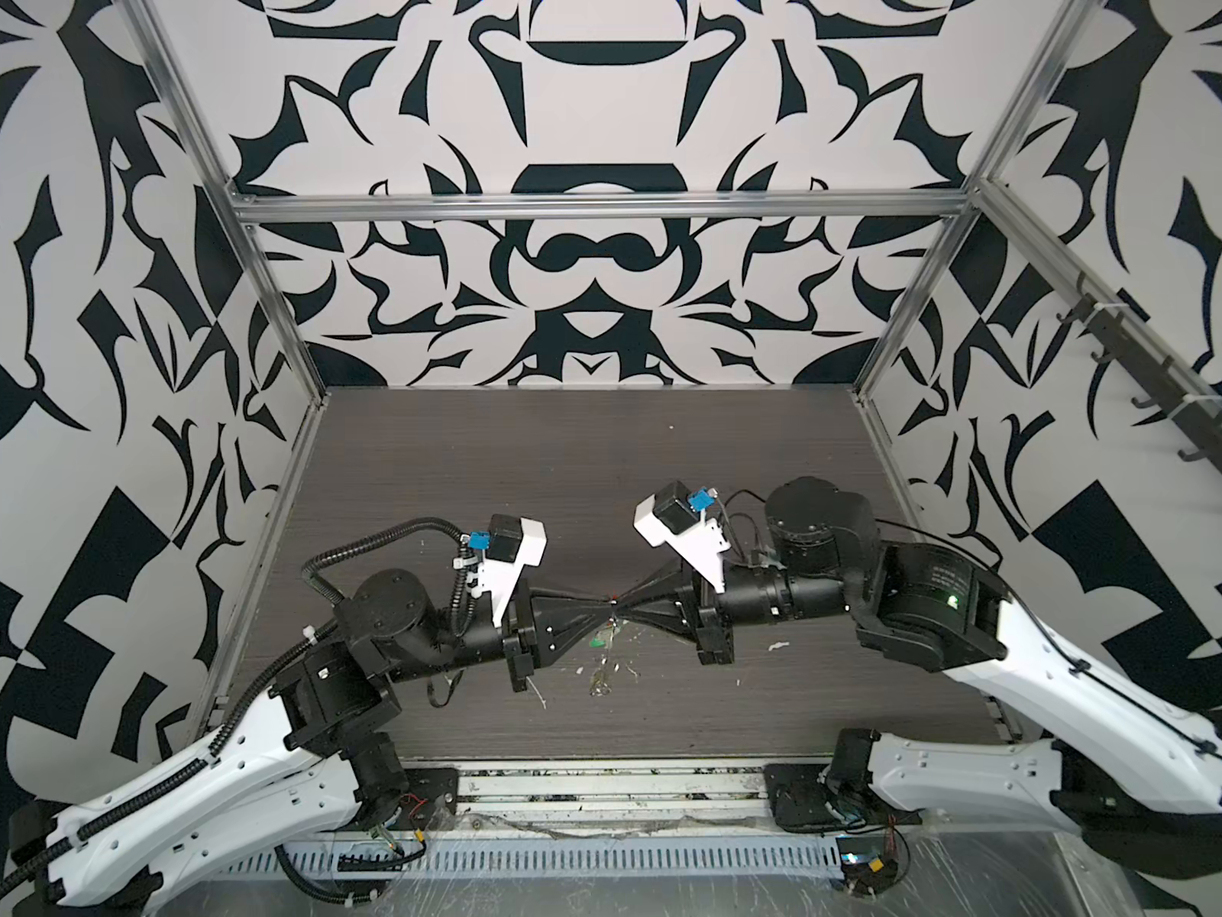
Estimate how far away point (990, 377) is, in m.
0.917
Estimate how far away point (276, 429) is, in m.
1.139
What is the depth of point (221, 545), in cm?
94.8
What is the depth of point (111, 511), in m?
0.706
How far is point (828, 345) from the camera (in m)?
1.195
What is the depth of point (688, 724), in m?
0.812
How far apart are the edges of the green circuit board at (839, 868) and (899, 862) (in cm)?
7.6
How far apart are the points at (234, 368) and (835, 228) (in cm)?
106.8
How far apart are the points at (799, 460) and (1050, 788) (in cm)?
69.4
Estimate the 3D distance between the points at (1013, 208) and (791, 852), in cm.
94.3
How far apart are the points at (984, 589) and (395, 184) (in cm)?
94.8
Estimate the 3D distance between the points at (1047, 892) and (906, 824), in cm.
16.8
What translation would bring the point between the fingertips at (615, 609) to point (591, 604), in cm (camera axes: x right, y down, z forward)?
-2.2, -0.6, -0.7
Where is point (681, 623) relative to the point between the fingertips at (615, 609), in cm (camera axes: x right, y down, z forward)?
5.6, 0.5, -2.8
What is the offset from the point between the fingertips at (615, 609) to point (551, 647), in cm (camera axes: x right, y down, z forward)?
-5.8, 3.0, -1.5
